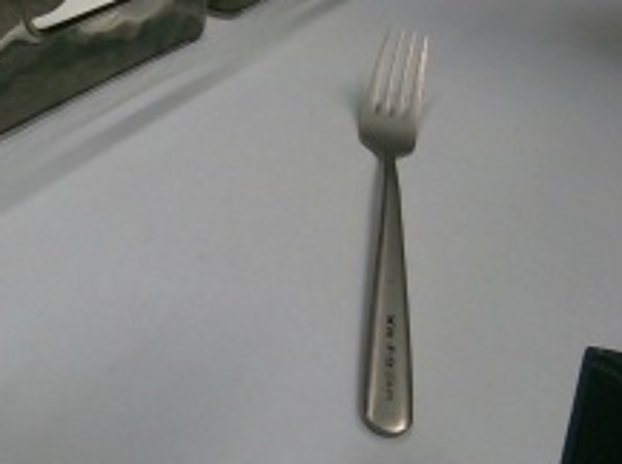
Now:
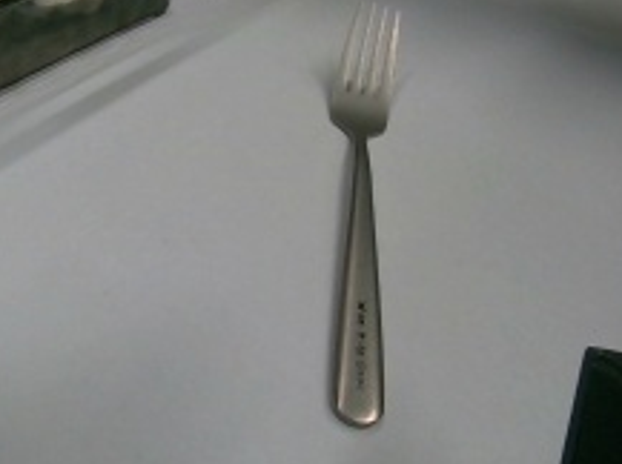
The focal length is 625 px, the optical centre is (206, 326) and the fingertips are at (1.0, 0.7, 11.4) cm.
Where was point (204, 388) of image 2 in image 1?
[238, 396]
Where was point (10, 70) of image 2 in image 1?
[54, 93]
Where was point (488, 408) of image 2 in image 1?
[515, 419]
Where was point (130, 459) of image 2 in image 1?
[166, 463]
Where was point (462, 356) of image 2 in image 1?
[490, 369]
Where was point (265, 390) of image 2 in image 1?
[296, 400]
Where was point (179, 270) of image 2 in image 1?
[213, 284]
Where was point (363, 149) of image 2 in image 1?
[392, 168]
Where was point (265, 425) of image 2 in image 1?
[296, 432]
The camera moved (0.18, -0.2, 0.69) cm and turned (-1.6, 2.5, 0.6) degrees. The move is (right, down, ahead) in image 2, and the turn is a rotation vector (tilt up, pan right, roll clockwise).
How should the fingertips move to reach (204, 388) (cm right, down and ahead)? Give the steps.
Same point in image 1: (238, 396)
Lens distortion: small
Corrected for the turn = (238, 396) rotated by (1.6, -2.5, -0.6) degrees = (211, 378)
Disparity in y = 378 - 388 = -10 px
Pixels from centre = 378 - 326 = 52 px
Depth = (focal length × move down - pixels from centre × move ahead) / disparity = (625 × (-0.2) - 52 × 0.69) / (-10) = (-125 - 35.88) / (-10) = -160.88 / (-10) = 16.1 cm
Right of the camera = (x - centre x) × depth / focal length = (204 - 206) × 16.1 / 625 = -0.1 cm
Down from the camera = (y - centre y) × depth / focal length = (388 - 326) × 16.1 / 625 = 1.6 cm
Offset = (right, down, depth) - fingertips = (-0.1, 1.6, 16.1) - (1.0, 0.7, 11.4) = (-1.1, 0.9, 4.7) cm
Between the fingers? no
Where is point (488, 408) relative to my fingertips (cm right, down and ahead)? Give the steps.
Same point in image 1: (515, 419)
Lens distortion: small
Corrected for the turn = (515, 419) rotated by (1.6, -2.5, -0.6) degrees = (482, 397)
Disparity in y = 397 - 408 = -11 px
Pixels from centre = 397 - 326 = 71 px
Depth = (focal length × move down - pixels from centre × move ahead) / disparity = (625 × (-0.2) - 71 × 0.69) / (-11) = (-125 - 48.99) / (-11) = -173.99 / (-11) = 15.8 cm
Right of the camera = (x - centre x) × depth / focal length = (488 - 206) × 15.8 / 625 = 7.1 cm
Down from the camera = (y - centre y) × depth / focal length = (408 - 326) × 15.8 / 625 = 2.1 cm
Offset = (right, down, depth) - fingertips = (7.1, 2.1, 15.8) - (1.0, 0.7, 11.4) = (6.1, 1.4, 4.4) cm
Between the fingers? no
